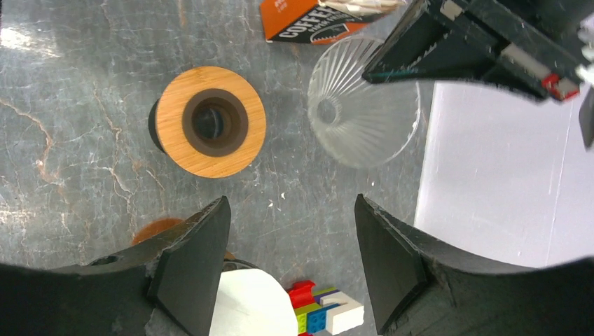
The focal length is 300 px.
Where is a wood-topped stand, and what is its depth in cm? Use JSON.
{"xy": [206, 117], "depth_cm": 28.5}
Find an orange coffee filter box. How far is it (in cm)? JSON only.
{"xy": [300, 21], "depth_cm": 38.4}
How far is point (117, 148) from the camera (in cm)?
35.7
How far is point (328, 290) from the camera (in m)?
0.551
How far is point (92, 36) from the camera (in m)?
0.335
